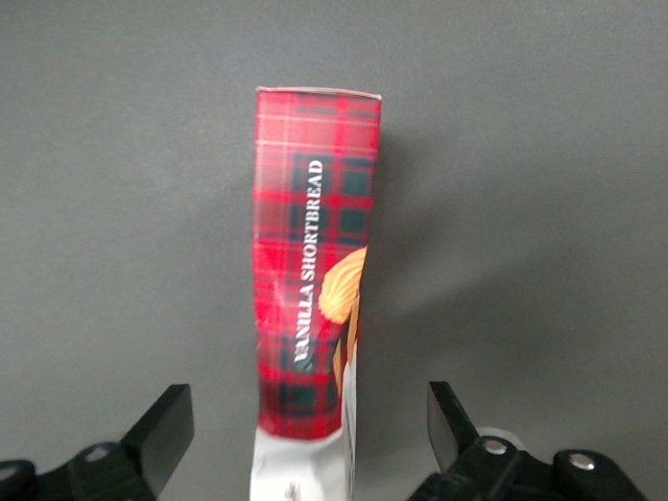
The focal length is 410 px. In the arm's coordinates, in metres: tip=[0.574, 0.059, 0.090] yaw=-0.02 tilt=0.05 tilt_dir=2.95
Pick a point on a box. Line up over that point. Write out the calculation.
Box: at (312, 271)
Going straight down, the gripper lands at: (306, 385)
Offset right in the picture ~ 0.006 m
Offset up in the picture ~ 0.052 m
Picture right, in the arm's axes = (cos(yaw), sin(yaw)) = (cos(-0.02), sin(-0.02)) = (1.000, -0.020)
Picture up, in the arm's axes = (-sin(yaw), cos(yaw)) = (0.020, 1.000)
Move = offset right * picture right + offset up * picture up = 0.006 * (1.000, -0.020) + 0.052 * (0.020, 1.000) = (0.007, 0.052) m
Goal = tip + move = (0.574, 0.059) + (0.007, 0.052) = (0.581, 0.111) m
Length of the move = sqrt(0.007**2 + 0.052**2) = 0.052 m
Already lined up (within 0.02 m)? 0.052 >= 0.02, so no
